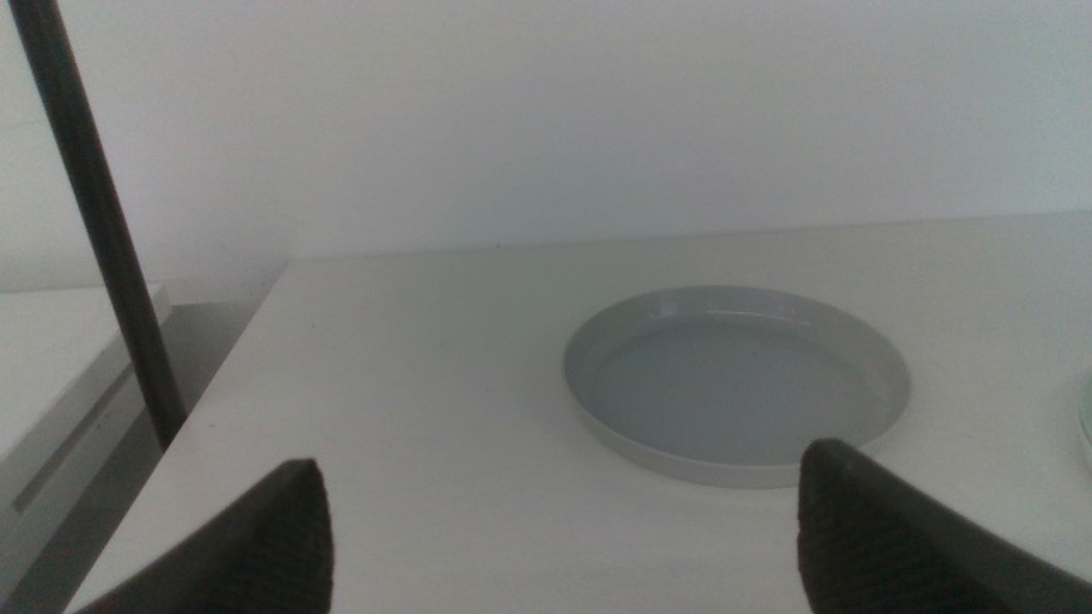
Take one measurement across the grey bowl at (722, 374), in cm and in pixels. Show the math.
True size ≈ 18.2 cm
Edge pixels: (569, 387), (908, 387)
Size in pixels = 908 − 569 = 339 px
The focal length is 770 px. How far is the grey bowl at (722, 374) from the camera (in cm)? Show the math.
Distance = focal length × true size / size in pixels = 770 × 18.2 / 339 = 41.3 cm
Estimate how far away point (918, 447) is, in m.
0.385
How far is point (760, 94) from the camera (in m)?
0.589
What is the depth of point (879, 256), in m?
0.593
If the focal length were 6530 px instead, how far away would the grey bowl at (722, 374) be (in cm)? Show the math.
Distance = focal length × true size / size in pixels = 6530 × 18.2 / 339 = 350.6 cm
